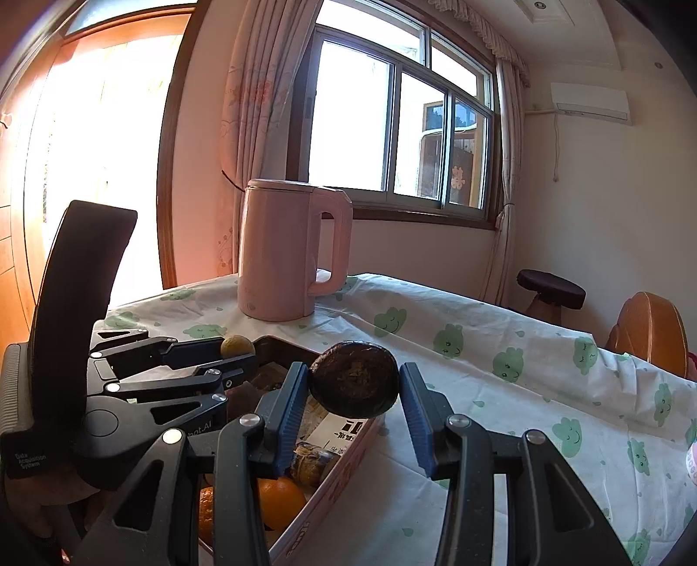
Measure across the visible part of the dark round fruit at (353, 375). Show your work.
Physical size ≈ 3.5 cm
Edges: (353, 341), (353, 418)
Apparent size = 418 - 341 = 77 px
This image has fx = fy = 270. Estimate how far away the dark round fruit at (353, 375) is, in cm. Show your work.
Depth = focal length * physical size / apparent size = 270 * 3.5 / 77 = 12.3 cm
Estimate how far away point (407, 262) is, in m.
1.58
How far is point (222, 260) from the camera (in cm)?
92.6
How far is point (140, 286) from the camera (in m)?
0.85
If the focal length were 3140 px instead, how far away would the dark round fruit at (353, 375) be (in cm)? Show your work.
Depth = focal length * physical size / apparent size = 3140 * 3.5 / 77 = 142.7 cm
